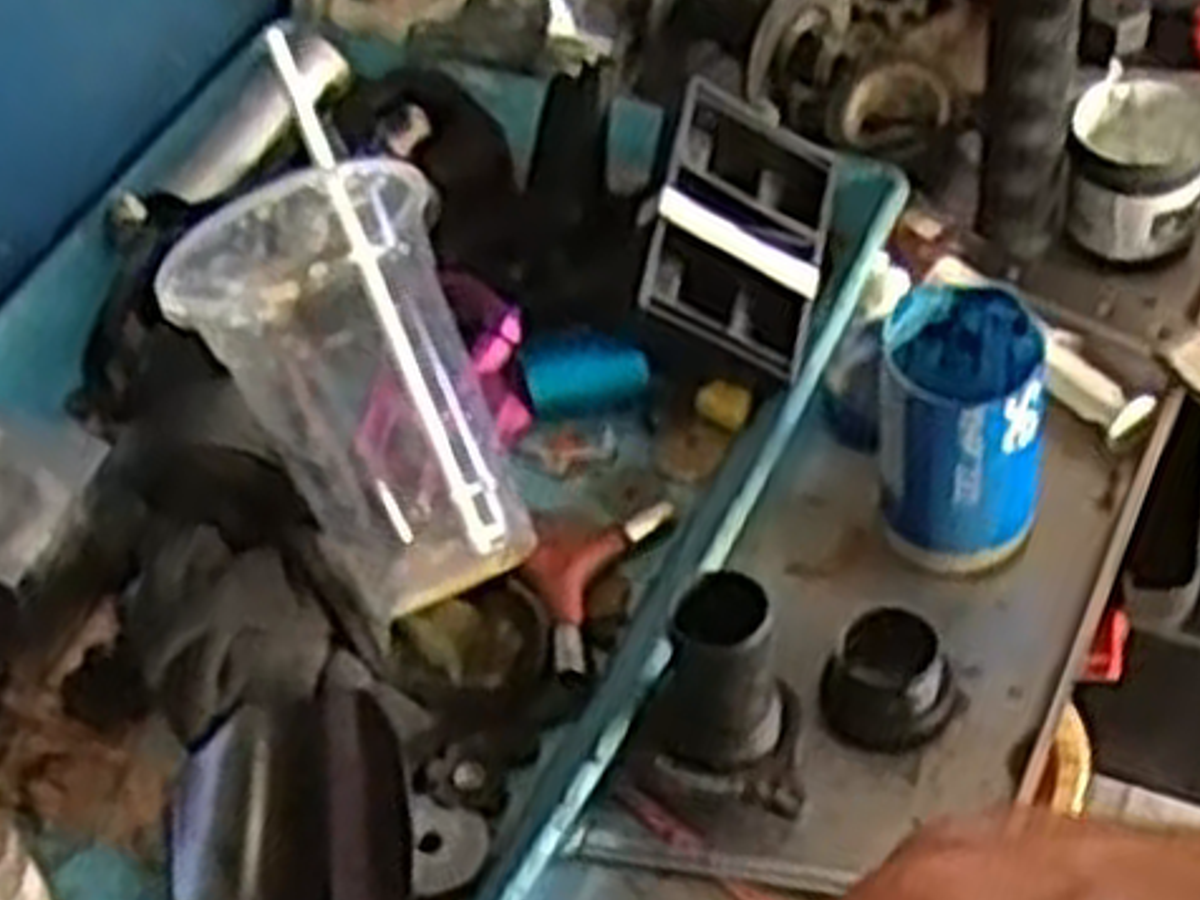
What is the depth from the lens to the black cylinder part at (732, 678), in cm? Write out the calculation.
Edge pixels: (715, 570), (726, 802)
Real size across the line of sight ≈ 7.2 cm
Size in pixels = √((726 - 715)² + (802 - 570)²) = 232 px
Focal length ≈ 1970 px
Distance from the camera = focal length × real size / size in pixels = 1970 × 7.2 / 232 = 61.1 cm
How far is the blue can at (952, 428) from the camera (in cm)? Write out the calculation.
Edge pixels: (964, 284), (962, 575)
Real size across the line of sight ≈ 9.9 cm
Size in pixels = √((964 - 962)² + (575 - 284)²) = 291 px
Distance from the camera = focal length × real size / size in pixels = 1970 × 9.9 / 291 = 67.0 cm
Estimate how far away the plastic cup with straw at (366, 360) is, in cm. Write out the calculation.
Edge pixels: (274, 28), (388, 622)
Real size across the line of sight ≈ 20.1 cm
Size in pixels = √((388 - 274)² + (622 - 28)²) = 605 px
Distance from the camera = focal length × real size / size in pixels = 1970 × 20.1 / 605 = 65.4 cm
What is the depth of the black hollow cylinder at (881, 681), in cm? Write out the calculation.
Edge pixels: (888, 606), (888, 757)
Real size across the line of sight ≈ 4.9 cm
Size in pixels = 757 - 606 = 151 px
Distance from the camera = focal length × real size / size in pixels = 1970 × 4.9 / 151 = 63.9 cm
